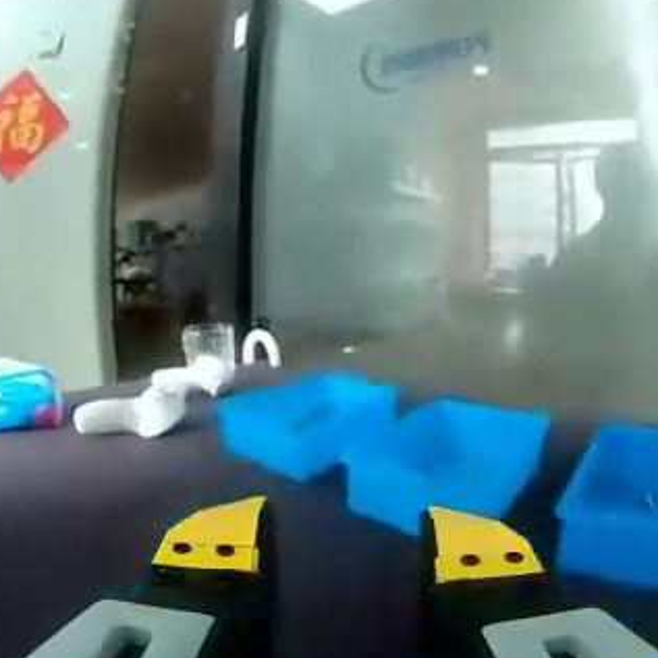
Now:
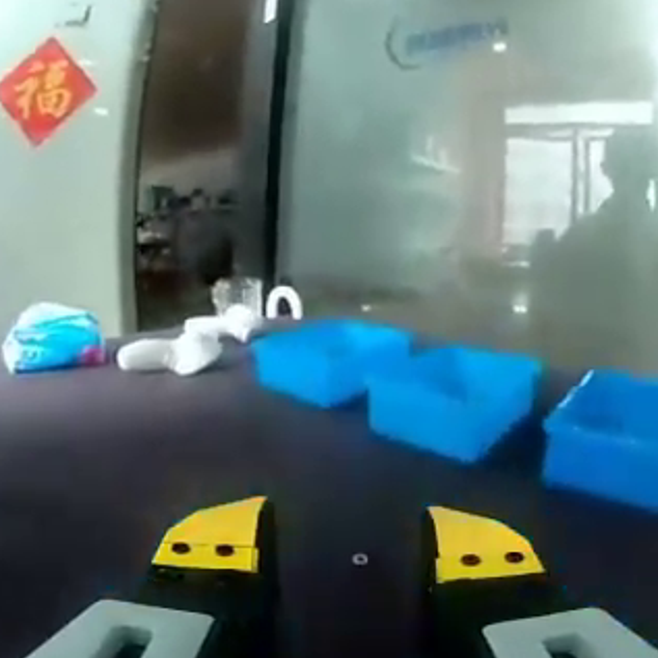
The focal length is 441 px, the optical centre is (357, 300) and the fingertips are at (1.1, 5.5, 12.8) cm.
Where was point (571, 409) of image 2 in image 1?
[585, 486]
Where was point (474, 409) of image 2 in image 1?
[471, 479]
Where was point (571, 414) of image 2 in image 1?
[586, 492]
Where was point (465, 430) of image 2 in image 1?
[462, 498]
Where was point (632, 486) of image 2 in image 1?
out of view
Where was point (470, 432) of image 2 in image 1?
[467, 501]
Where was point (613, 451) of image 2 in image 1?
[638, 535]
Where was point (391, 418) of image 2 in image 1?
[372, 497]
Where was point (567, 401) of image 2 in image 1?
[579, 475]
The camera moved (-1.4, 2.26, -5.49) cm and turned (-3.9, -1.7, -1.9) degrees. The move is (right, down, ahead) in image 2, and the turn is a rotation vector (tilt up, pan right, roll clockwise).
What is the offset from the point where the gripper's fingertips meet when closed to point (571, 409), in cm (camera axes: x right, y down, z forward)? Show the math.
Same point in image 1: (585, 486)
Lens distortion: too large to triangulate
Depth ≈ 31.9 cm
Right of the camera ≈ 17.3 cm
Down from the camera ≈ 8.9 cm
From the fingertips = (right, down, depth) - fingertips = (17.3, 8.9, 31.9) - (1.1, 5.5, 12.8) = (16.2, 3.4, 19.1) cm
Between the fingers? no
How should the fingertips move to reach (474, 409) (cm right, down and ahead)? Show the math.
Same point in image 1: (471, 479)
Lens distortion: too large to triangulate
Depth ≈ 31.7 cm
Right of the camera ≈ 8.8 cm
Down from the camera ≈ 8.3 cm
From the fingertips = (right, down, depth) - fingertips = (8.8, 8.3, 31.7) - (1.1, 5.5, 12.8) = (7.7, 2.8, 18.9) cm
Between the fingers? no
